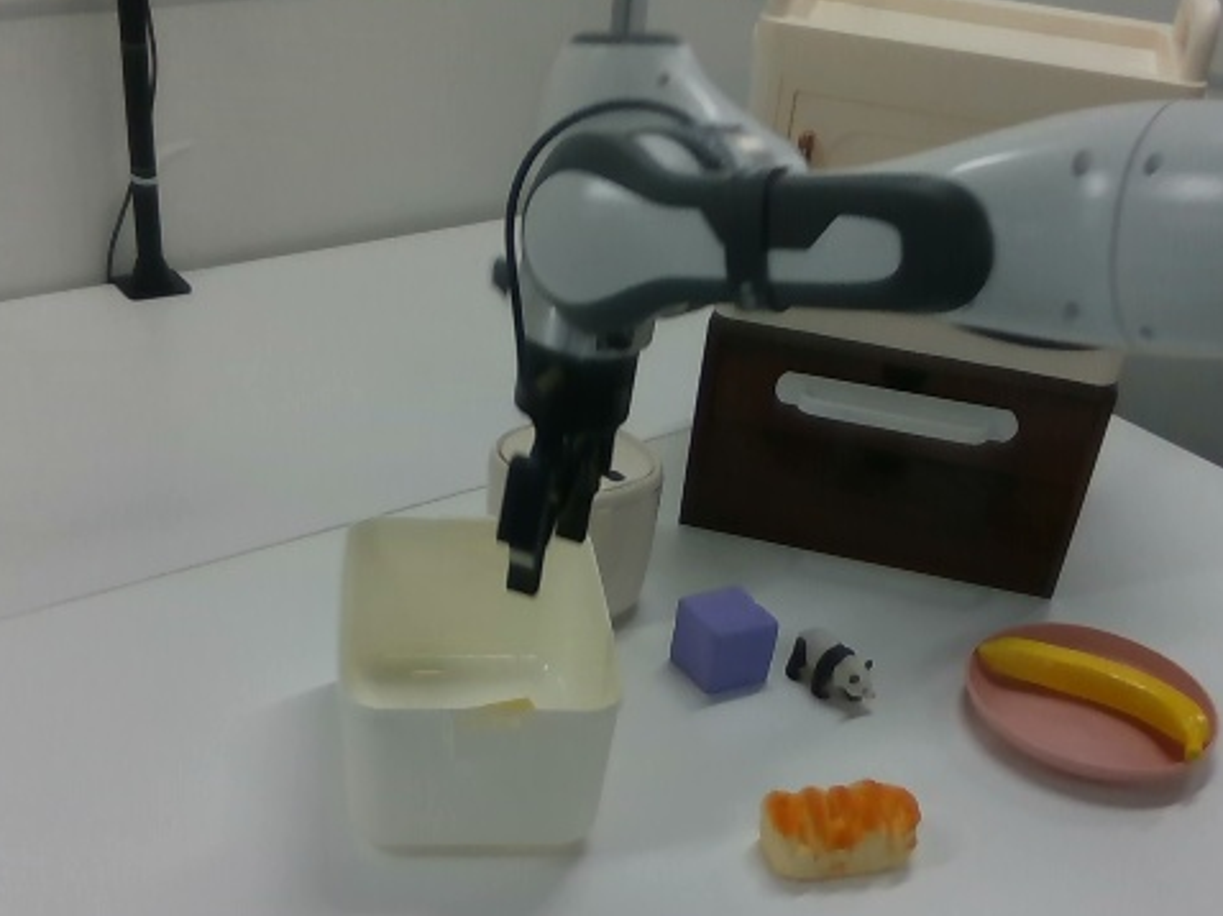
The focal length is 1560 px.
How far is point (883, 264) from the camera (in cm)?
69.8
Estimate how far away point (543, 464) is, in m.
0.954
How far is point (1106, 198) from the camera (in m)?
0.659
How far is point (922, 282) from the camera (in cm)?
69.4
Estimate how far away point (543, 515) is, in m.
0.964
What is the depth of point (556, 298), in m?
0.806
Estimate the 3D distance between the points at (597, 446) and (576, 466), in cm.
3.0
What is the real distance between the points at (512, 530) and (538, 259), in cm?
22.3
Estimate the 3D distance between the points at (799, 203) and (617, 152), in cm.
10.8
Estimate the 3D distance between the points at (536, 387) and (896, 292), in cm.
31.4
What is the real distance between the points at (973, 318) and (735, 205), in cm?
12.2
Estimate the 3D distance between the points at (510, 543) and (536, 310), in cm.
14.4
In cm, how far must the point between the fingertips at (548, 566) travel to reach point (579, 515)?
4.9
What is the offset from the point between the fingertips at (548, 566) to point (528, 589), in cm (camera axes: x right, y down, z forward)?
-1.2, 1.6, -5.4
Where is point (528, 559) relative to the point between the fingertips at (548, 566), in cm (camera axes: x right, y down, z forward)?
-1.2, -0.4, -6.4
